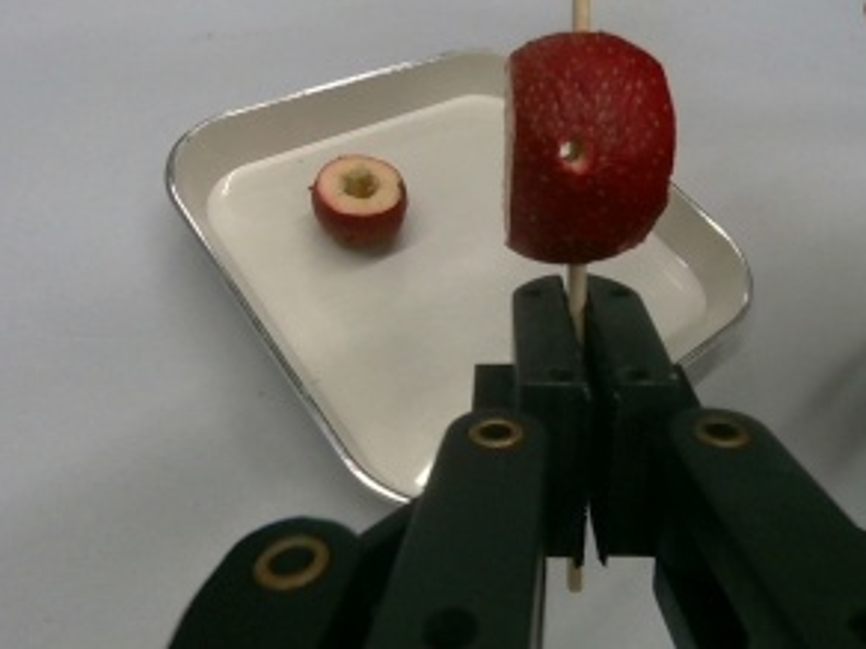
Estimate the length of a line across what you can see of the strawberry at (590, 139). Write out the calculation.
Real size ≈ 2.9 cm
Endpoints: (590, 34), (590, 259)
Size in the image = 259 - 34 = 225 px
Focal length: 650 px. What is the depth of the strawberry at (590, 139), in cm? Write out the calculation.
Distance = focal length × real size / size in the image = 650 × 2.9 / 225 = 8.4 cm
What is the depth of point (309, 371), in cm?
17.8
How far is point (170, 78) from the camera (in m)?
0.24
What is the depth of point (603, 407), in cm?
8.0
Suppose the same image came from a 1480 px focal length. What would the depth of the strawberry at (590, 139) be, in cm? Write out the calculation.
Distance = focal length × real size / size in the image = 1480 × 2.9 / 225 = 19.1 cm
